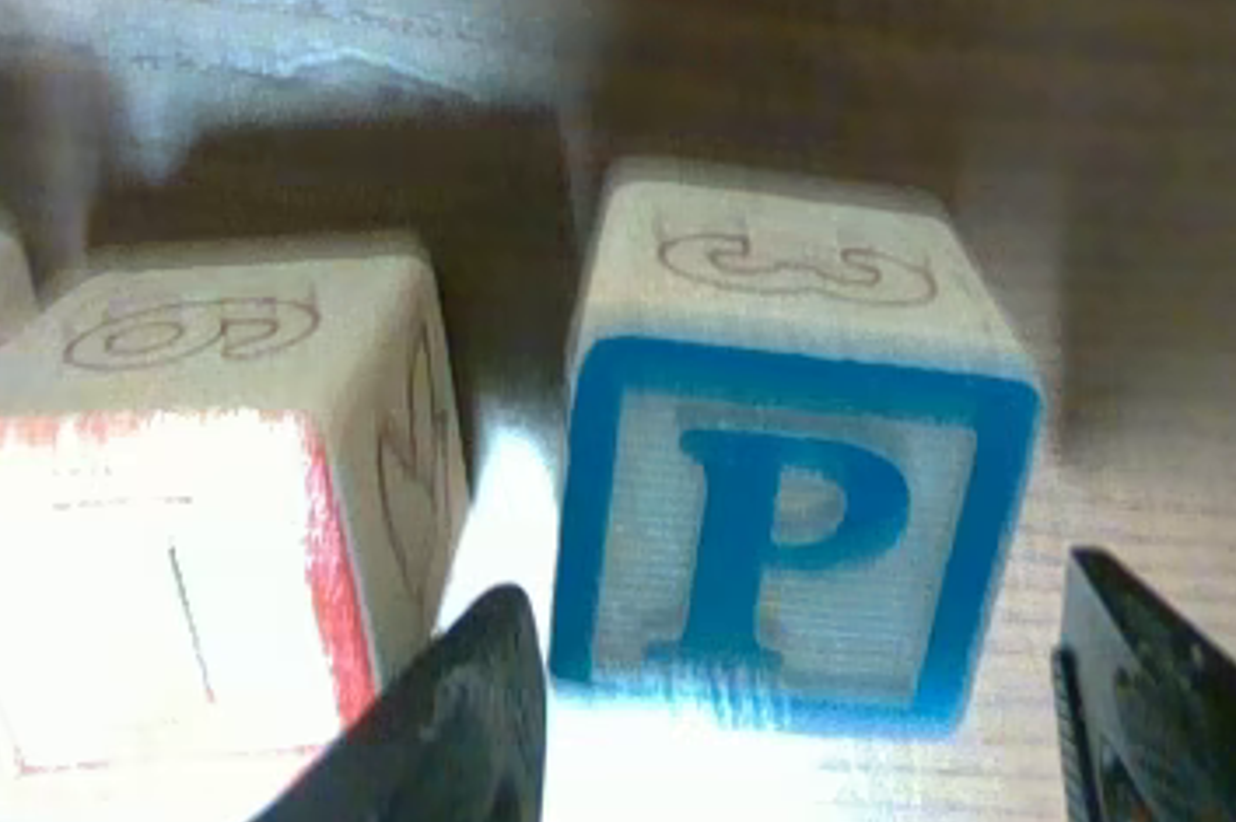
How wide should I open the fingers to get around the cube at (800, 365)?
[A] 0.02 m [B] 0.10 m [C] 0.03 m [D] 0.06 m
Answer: [C] 0.03 m
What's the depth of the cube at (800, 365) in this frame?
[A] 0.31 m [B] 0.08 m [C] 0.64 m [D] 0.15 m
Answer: [B] 0.08 m
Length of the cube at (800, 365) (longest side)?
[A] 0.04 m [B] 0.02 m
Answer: [A] 0.04 m
